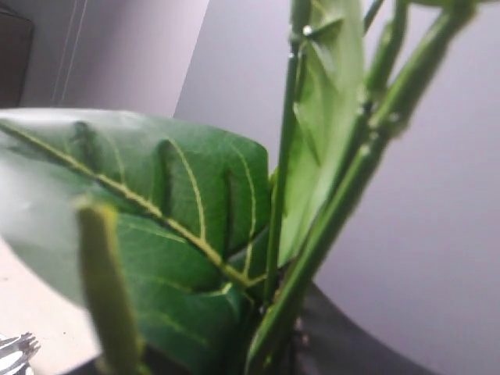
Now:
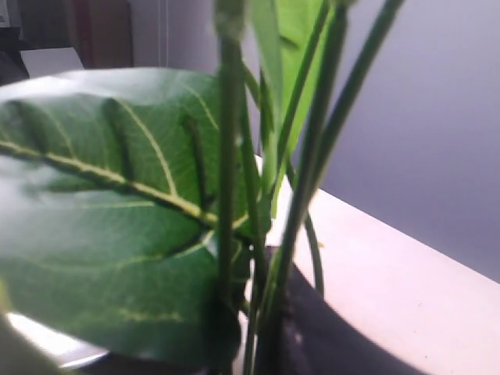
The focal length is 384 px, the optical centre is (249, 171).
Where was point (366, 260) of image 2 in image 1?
out of view
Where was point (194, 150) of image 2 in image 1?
moved
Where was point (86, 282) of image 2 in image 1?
moved
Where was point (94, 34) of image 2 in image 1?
out of view
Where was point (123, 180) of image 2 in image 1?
moved
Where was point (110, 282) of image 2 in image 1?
moved
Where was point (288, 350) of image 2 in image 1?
on the gripper
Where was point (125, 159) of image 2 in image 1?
moved
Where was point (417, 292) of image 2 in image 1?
out of view
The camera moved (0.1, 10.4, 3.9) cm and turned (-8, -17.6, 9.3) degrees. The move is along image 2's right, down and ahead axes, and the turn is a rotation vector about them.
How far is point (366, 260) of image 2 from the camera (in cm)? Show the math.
Same point in image 1: out of view, so can't triangulate
Estimated depth ≈ 50.3 cm
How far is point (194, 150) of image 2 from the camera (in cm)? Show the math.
Same point in image 1: it moved, so can't triangulate
Estimated depth ≈ 8.6 cm
